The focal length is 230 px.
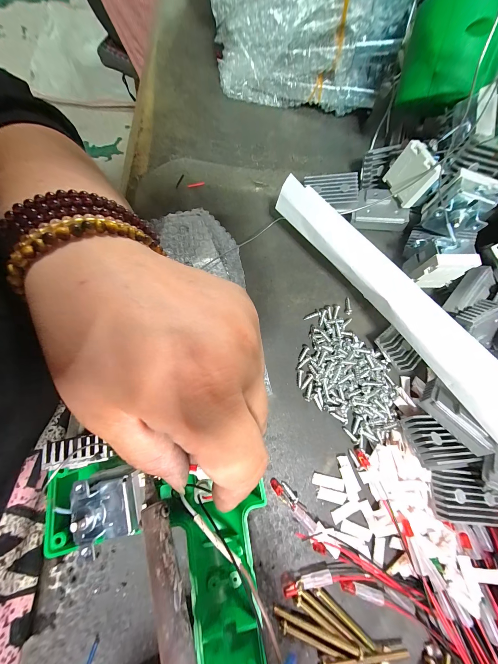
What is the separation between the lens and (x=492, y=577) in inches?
5.83

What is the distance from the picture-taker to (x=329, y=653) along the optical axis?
0.142 meters

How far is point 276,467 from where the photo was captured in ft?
0.543

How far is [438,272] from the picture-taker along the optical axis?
0.170 m

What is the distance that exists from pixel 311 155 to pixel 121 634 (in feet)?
1.277

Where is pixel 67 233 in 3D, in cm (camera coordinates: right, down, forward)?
(-6.8, -3.7, 8.8)

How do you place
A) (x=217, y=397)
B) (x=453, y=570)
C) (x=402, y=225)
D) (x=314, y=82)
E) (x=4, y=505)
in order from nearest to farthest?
(x=217, y=397) < (x=4, y=505) < (x=453, y=570) < (x=402, y=225) < (x=314, y=82)

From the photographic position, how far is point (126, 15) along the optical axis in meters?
0.449

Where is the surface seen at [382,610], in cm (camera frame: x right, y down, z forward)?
(8.7, 18.2, 15.3)

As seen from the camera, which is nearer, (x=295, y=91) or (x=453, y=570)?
(x=453, y=570)

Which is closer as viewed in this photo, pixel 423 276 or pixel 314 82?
pixel 423 276

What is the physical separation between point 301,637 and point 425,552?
94 mm

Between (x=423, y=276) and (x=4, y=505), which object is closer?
(x=4, y=505)

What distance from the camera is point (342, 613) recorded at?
0.491ft

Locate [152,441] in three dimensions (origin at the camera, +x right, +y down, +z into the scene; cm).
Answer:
(-4.1, 4.6, 9.9)

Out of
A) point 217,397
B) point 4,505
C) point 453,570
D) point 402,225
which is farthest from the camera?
point 402,225

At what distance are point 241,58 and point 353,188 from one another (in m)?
0.163

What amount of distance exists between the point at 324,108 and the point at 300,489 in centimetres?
35.0

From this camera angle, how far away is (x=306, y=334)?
0.188 meters

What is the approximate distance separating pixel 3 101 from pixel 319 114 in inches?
10.37

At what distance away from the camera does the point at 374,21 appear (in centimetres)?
18.7

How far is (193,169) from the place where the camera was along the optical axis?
8.29 inches

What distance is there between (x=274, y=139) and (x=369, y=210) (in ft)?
0.394
